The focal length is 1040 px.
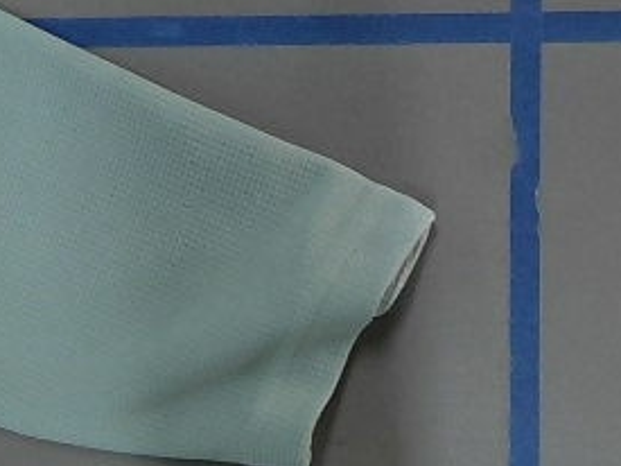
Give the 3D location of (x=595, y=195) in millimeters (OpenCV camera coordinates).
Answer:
(93, -12, 336)

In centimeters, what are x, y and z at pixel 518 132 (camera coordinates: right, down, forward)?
(6.8, -3.3, 34.0)

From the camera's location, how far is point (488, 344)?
346mm

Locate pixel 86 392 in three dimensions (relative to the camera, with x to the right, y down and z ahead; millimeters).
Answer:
(-76, 55, 375)

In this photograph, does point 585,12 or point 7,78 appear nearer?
point 585,12

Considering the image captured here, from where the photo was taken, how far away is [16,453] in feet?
1.255

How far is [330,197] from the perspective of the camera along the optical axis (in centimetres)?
35.4

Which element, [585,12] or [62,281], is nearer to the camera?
[585,12]

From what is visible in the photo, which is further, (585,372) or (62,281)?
(62,281)

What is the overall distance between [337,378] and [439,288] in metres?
0.046

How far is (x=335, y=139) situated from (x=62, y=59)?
9.8cm

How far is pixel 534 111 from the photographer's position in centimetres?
33.8

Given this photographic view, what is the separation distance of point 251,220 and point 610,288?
0.123m

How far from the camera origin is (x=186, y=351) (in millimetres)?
367

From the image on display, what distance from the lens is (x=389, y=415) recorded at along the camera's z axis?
354 millimetres

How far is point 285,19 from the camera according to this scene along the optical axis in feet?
1.160

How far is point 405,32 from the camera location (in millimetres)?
345

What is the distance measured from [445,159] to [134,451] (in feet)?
0.482

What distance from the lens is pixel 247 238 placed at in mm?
361

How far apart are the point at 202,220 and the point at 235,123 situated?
0.035 metres

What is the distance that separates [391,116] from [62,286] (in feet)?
0.420
